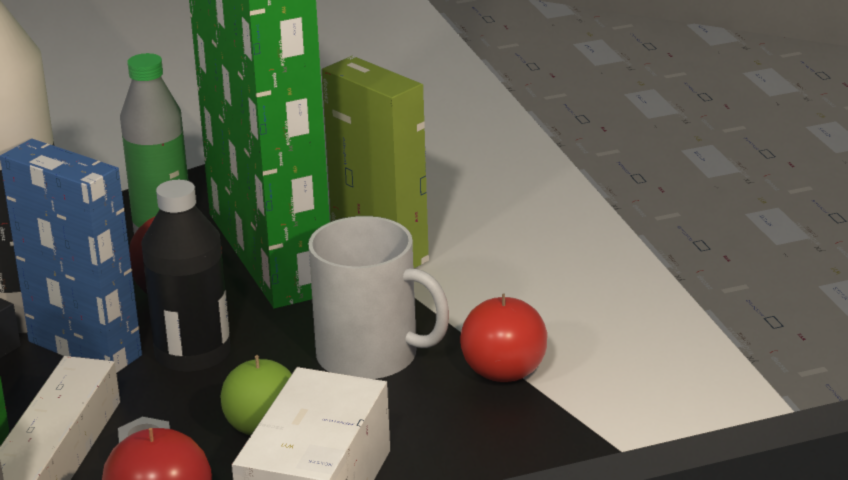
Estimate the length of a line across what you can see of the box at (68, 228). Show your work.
Actual size ≈ 17.6 cm
Edge pixels: (56, 147), (89, 358)
Apparent size = sqrt((89 - 56)^2 + (358 - 147)^2) = 214 px
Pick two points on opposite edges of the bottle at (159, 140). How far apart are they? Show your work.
Actual size ≈ 5.4 cm
Edge pixels: (123, 145), (183, 138)
Apparent size = sqrt((183 - 123)^2 + (145 - 138)^2) = 60 px
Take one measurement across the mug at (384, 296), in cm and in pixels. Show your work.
Actual size ≈ 10.5 cm
Edge pixels: (313, 301), (443, 292)
Apparent size = sqrt((443 - 313)^2 + (301 - 292)^2) = 130 px
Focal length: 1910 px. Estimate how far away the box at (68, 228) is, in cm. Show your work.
Depth = focal length * actual size / apparent size = 1910 * 17.6 / 214 = 157.1 cm
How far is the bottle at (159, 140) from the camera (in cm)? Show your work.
Depth = focal length * actual size / apparent size = 1910 * 5.4 / 60 = 171.9 cm
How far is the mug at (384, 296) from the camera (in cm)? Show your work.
Depth = focal length * actual size / apparent size = 1910 * 10.5 / 130 = 154.3 cm
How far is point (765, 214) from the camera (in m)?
3.48
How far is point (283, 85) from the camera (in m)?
1.53
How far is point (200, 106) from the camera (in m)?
1.71
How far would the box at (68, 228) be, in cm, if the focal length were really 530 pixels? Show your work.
Depth = focal length * actual size / apparent size = 530 * 17.6 / 214 = 43.6 cm
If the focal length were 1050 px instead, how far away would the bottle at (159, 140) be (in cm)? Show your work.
Depth = focal length * actual size / apparent size = 1050 * 5.4 / 60 = 94.5 cm
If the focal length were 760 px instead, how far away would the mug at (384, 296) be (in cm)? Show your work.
Depth = focal length * actual size / apparent size = 760 * 10.5 / 130 = 61.4 cm
